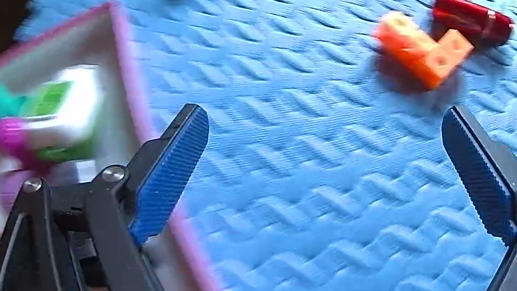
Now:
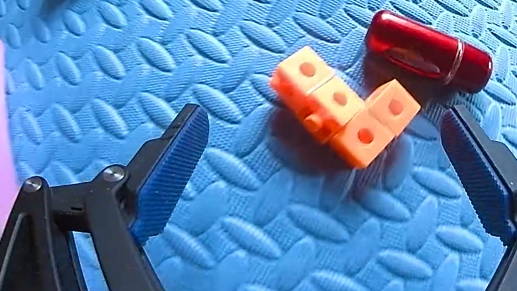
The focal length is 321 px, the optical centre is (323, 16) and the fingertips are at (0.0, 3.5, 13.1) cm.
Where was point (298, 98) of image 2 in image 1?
[396, 39]
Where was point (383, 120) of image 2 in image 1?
[450, 52]
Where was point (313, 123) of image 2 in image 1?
[406, 53]
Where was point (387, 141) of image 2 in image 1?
[454, 64]
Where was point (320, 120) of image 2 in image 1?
[411, 50]
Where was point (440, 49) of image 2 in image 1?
[479, 14]
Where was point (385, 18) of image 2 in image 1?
out of view
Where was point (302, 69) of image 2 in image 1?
[397, 21]
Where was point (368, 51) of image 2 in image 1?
[434, 18]
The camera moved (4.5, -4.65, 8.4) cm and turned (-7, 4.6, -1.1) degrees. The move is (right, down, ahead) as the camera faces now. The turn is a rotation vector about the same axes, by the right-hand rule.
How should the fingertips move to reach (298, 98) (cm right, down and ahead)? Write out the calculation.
Match in image 1: (396, 39)
Lens distortion: small
Without the rotation = (396, 39) rotated by (7, -4.6, 1.1) degrees = (369, 1)
Shift in y = 1 − 98 = -97 px
Pixels from centre = 1 − 16 = -15 px
Depth = (focal length × move down − pixels from centre × move ahead) ÷ shift = (321 × (-4.65) − (-15) × 8.4) ÷ (-97) = (-1492.65 − (-126)) ÷ (-97) = -1366.65 ÷ (-97) = 14.1 cm
Right of the camera = (x − centre x) × depth ÷ focal length = (298 − 323) × 14.1 ÷ 321 = -1.1 cm
Down from the camera = (y − centre y) × depth ÷ focal length = (98 − 16) × 14.1 ÷ 321 = 3.6 cm
From the fingertips = (right, down, depth) − fingertips = (-1.1, 3.6, 14.1) − (0.0, 3.5, 13.1) = (-1.1, 0.1, 1.0) cm
Between the fingers? maybe
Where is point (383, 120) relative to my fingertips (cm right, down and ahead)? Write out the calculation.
Match in image 1: (450, 52)
Lens distortion: small
Without the rotation = (450, 52) rotated by (7, -4.6, 1.1) degrees = (420, 14)
Shift in y = 14 − 120 = -106 px
Pixels from centre = 14 − 16 = -2 px
Depth = (focal length × move down − pixels from centre × move ahead) ÷ shift = (321 × (-4.65) − (-2) × 8.4) ÷ (-106) = (-1492.65 − (-16.8)) ÷ (-106) = -1475.85 ÷ (-106) = 13.9 cm
Right of the camera ≈ 2.7 cm
Down from the camera ≈ 4.7 cm
From the fingertips = (right, down, depth) − fingertips = (2.7, 4.7, 13.9) − (0.0, 3.5, 13.1) = (2.7, 1.2, 0.8) cm
Between the fingers? maybe
